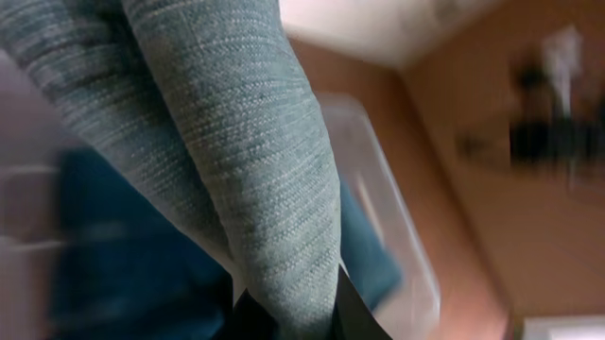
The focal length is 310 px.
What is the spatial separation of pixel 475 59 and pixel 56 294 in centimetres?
98.7

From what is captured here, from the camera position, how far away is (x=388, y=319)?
338mm

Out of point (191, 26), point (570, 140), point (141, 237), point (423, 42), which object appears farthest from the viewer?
point (423, 42)

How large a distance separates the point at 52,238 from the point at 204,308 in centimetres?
11.9

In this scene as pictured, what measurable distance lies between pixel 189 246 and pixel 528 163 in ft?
1.152

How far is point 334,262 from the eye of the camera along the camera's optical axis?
0.246 ft

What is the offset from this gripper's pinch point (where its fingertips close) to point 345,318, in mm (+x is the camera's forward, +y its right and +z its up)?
(-34, 9, 4)

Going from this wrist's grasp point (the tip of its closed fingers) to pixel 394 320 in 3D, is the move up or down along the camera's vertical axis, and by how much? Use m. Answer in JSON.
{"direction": "down", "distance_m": 0.133}

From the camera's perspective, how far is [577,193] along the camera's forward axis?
74.0cm

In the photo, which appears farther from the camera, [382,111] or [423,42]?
[423,42]

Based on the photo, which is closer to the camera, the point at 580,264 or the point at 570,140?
the point at 570,140

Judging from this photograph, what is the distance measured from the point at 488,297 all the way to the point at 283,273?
2.840ft

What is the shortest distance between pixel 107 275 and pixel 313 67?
21.66 inches

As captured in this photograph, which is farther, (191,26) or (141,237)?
(141,237)

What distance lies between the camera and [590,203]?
0.727 metres

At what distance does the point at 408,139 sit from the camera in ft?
2.719

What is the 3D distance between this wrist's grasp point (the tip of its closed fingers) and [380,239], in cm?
29.3

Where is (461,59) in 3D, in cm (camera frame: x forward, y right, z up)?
(86.7, 45.0, 31.9)

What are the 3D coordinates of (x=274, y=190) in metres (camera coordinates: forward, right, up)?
(0.066, -0.006, -0.004)

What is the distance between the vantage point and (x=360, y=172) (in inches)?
16.05

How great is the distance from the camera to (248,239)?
65 mm

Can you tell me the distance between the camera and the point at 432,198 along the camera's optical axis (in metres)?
0.766

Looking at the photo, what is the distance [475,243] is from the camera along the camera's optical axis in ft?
2.721

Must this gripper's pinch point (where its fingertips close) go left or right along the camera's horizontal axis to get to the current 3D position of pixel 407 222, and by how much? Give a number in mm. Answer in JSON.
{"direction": "right", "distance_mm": 130}

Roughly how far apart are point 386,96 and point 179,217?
0.838 m

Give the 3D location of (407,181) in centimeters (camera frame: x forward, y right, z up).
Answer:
(72.2, 24.5, -2.5)

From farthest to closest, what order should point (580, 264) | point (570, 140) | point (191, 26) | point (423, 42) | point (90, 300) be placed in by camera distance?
point (423, 42) → point (580, 264) → point (570, 140) → point (90, 300) → point (191, 26)
